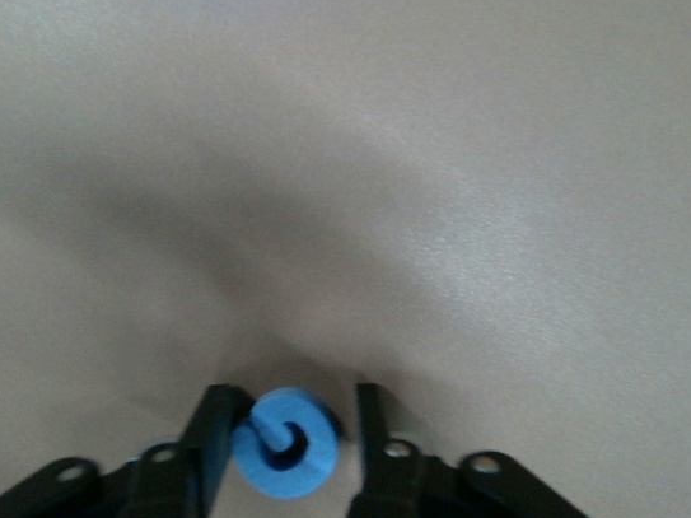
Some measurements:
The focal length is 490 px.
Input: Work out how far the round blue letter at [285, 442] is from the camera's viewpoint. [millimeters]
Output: 145 mm.
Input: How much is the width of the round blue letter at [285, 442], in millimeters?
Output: 28 mm.
